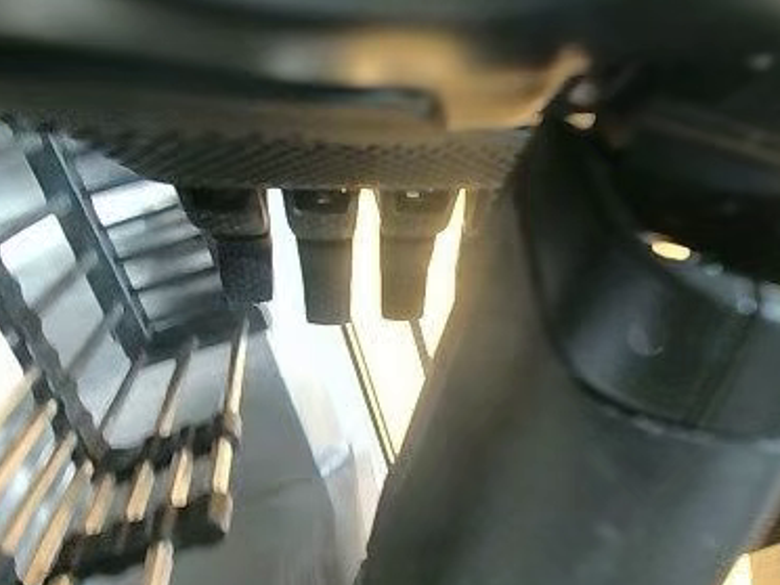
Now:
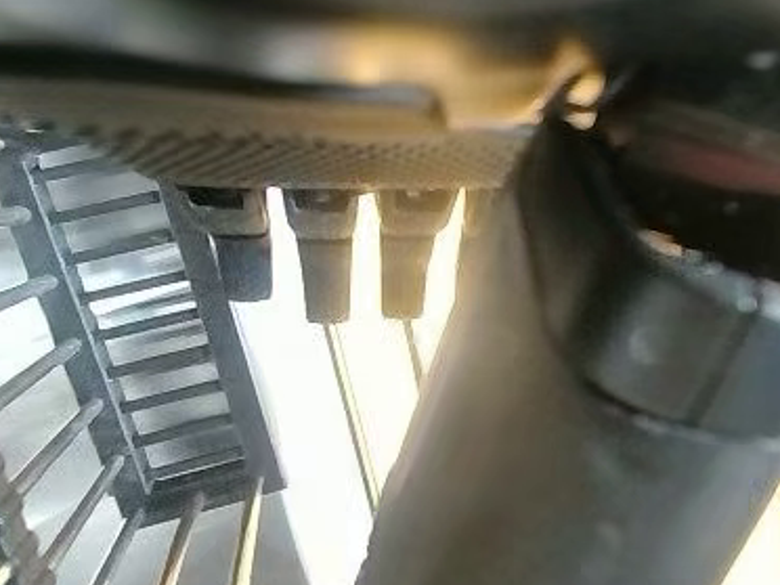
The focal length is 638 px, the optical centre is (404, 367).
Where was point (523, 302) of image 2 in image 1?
on the gripper
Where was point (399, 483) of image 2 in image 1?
on the gripper
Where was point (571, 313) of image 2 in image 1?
on the gripper
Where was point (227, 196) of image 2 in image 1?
on the gripper
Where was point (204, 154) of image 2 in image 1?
on the gripper
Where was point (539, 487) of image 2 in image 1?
on the gripper
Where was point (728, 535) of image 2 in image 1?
on the gripper
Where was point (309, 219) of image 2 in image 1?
on the gripper
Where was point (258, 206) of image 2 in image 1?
on the gripper
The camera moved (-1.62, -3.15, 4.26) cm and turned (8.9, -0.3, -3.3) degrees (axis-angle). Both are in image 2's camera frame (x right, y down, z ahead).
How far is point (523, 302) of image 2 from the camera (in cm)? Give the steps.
In image 1: it moves with the camera, so can't triangulate
Depth ≈ 5.2 cm
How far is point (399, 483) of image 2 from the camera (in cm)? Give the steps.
In image 1: it moves with the camera, so can't triangulate
Depth ≈ 6.7 cm
